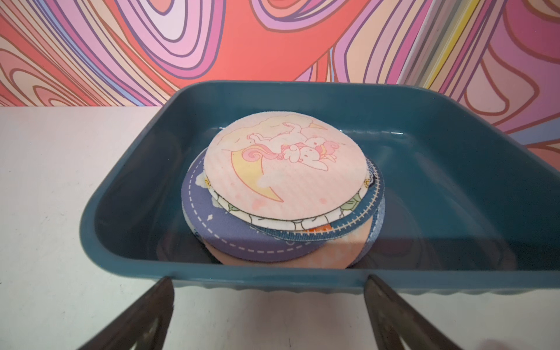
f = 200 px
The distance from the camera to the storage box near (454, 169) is 23.4 cm.
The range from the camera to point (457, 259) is 17.6 cm.
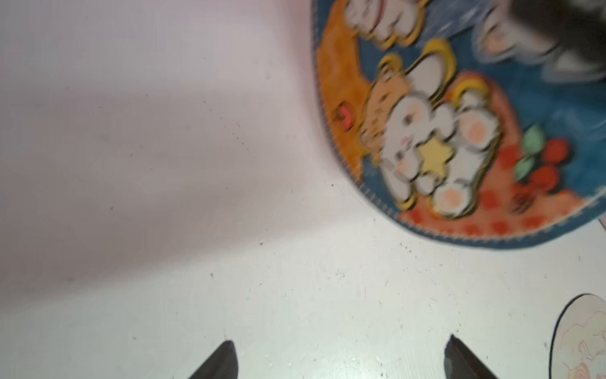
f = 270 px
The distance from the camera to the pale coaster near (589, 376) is 27.3 cm.
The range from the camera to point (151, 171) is 19.0 cm.
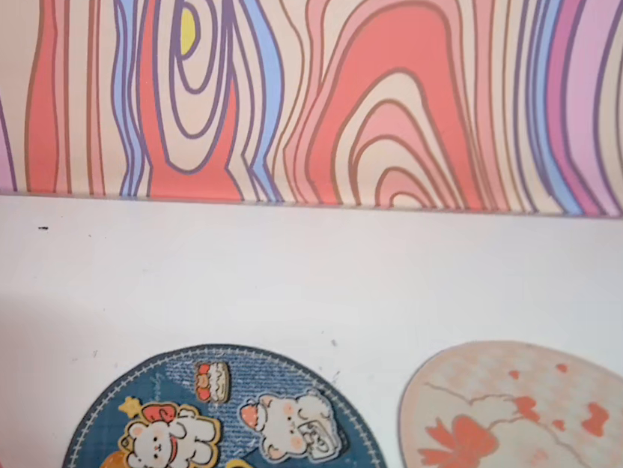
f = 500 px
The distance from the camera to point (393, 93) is 48.4 cm.
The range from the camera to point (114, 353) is 31.3 cm.
